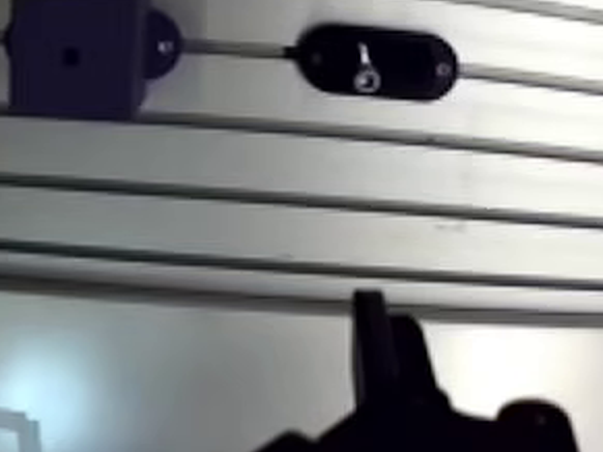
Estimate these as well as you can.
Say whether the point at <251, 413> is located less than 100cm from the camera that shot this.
Yes
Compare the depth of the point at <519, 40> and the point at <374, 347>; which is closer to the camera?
The point at <374, 347>
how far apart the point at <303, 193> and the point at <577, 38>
21.9cm
